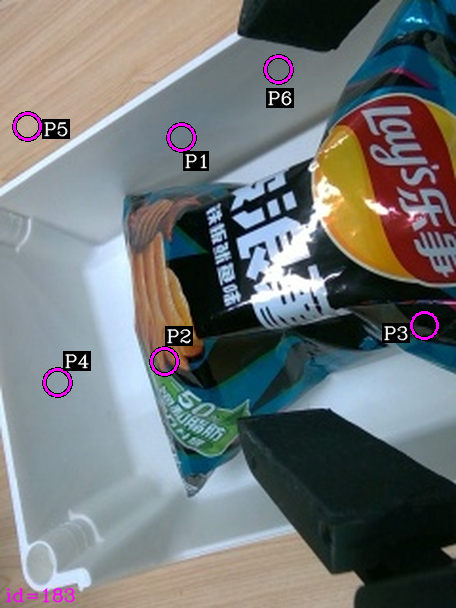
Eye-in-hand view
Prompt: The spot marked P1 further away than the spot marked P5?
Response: no

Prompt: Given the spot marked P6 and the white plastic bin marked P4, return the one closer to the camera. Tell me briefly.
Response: The spot marked P6 is closer.

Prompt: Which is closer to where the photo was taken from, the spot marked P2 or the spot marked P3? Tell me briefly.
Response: Pretty sure it's the spot marked P3.

